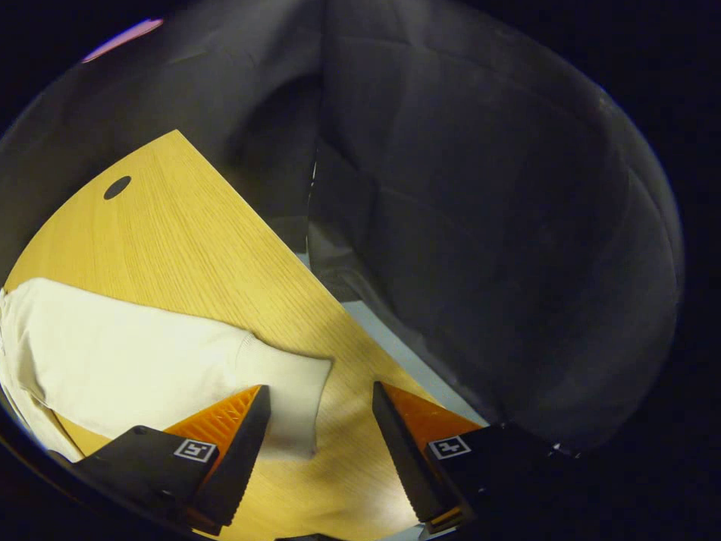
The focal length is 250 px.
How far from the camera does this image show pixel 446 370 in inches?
30.19

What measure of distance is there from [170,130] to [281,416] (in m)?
0.590

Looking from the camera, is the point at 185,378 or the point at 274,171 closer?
the point at 185,378

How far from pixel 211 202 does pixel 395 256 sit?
1.761 ft

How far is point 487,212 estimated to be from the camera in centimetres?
38.4

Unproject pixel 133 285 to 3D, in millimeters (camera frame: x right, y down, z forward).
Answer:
(-196, 13, 143)

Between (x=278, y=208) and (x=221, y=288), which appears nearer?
(x=221, y=288)

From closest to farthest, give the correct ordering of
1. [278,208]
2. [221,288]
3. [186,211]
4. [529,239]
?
[221,288]
[186,211]
[529,239]
[278,208]

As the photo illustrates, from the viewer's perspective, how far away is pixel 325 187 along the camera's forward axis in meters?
0.719

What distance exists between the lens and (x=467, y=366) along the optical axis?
2.120 ft

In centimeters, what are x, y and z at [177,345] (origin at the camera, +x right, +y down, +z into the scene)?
(-12.5, 6.0, 12.6)

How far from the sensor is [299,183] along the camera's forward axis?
0.739 meters

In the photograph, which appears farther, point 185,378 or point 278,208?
point 278,208

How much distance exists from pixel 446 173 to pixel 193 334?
0.462 metres

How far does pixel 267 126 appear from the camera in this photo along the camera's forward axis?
0.479 meters

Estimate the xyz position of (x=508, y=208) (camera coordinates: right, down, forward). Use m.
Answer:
(0.257, -0.120, 0.350)

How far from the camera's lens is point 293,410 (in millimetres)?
121

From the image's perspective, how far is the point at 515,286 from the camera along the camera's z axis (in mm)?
402

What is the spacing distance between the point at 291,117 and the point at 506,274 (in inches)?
25.37

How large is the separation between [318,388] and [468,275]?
45.2cm

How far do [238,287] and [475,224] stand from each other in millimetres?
417

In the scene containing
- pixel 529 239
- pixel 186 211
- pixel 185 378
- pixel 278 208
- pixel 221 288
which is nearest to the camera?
pixel 185 378

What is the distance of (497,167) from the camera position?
0.324 metres
